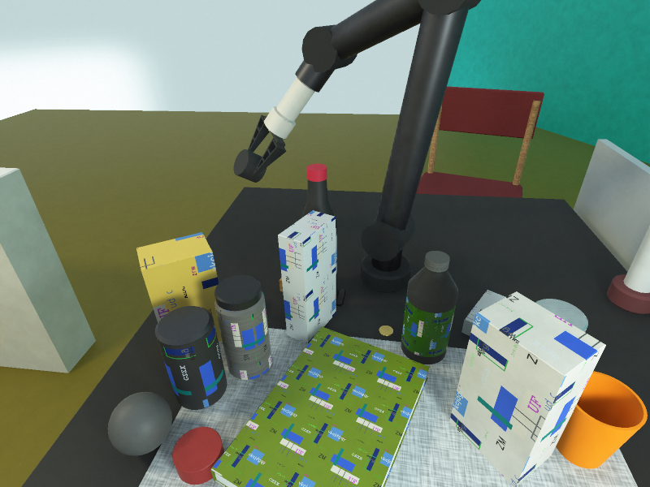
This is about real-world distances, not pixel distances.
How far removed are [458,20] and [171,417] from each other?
22.70 inches

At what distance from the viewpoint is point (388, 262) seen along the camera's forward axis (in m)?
0.69

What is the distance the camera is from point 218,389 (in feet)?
1.66

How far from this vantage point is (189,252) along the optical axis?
52.5 cm

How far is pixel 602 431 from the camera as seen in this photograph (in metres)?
0.39

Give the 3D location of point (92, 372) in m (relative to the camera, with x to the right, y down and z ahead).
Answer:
(-0.876, 0.485, 1.496)

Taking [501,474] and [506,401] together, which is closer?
[506,401]

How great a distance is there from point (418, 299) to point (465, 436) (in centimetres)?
16.7

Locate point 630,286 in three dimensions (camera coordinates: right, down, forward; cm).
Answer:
(49.7, 6.9, 64.7)

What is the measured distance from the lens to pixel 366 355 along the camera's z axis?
548 millimetres

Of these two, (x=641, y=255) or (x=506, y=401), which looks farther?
(x=641, y=255)

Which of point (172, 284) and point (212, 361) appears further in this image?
point (172, 284)

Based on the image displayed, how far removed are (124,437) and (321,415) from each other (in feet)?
0.70

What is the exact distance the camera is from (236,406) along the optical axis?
1.674 ft

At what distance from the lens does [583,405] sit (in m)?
0.46

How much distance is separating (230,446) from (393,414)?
0.623 ft

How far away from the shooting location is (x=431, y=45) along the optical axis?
49.1 centimetres
